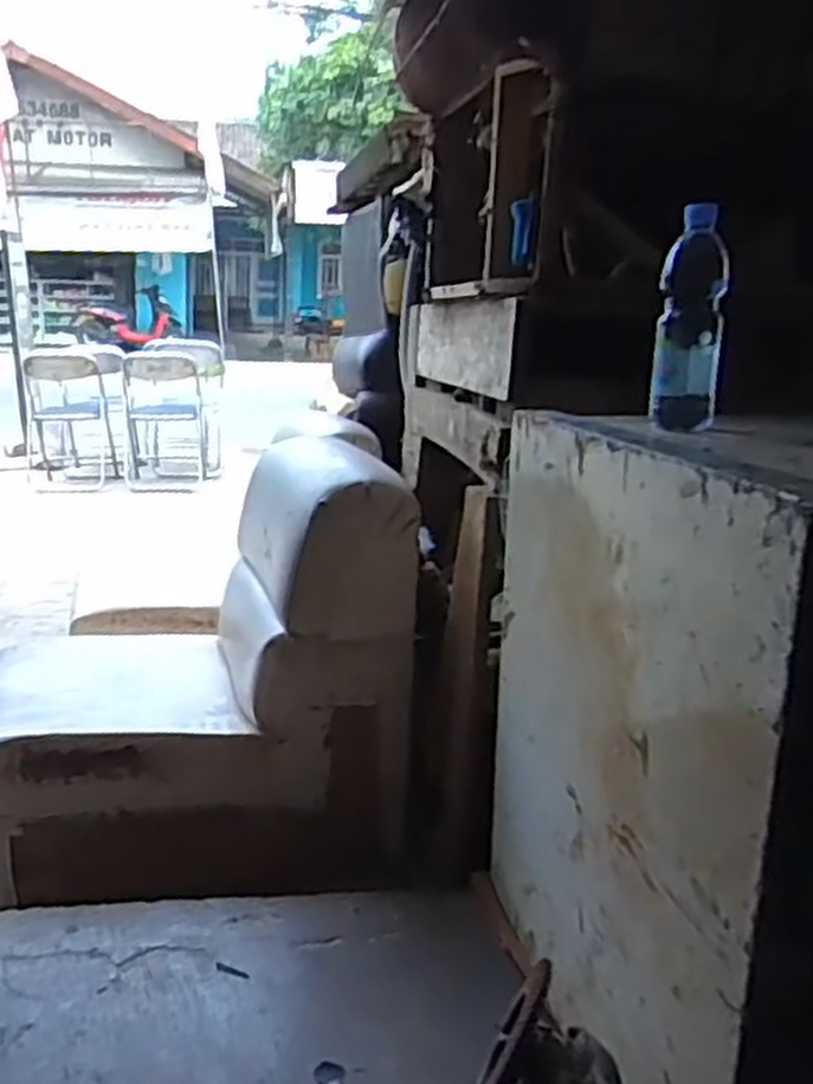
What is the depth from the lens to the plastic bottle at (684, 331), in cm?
101.3
